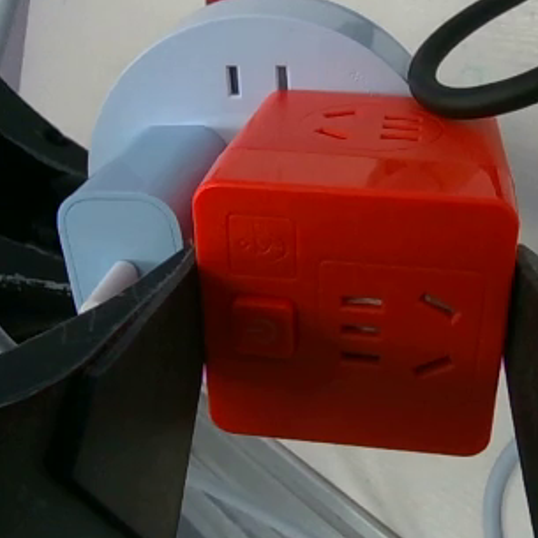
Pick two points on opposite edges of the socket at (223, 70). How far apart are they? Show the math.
Physical size ≈ 7.5 cm
Edges: (106, 101), (381, 29)
Size in pixels = √((381 − 106)² + (101 − 29)²) = 284 px
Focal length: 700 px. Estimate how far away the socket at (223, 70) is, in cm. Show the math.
Distance = focal length × physical size / size in pixels = 700 × 7.5 / 284 = 18.5 cm
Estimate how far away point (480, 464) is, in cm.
30.9
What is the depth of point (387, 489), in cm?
34.6
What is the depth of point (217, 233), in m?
0.126
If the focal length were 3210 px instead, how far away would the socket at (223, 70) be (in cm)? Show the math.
Distance = focal length × physical size / size in pixels = 3210 × 7.5 / 284 = 84.8 cm
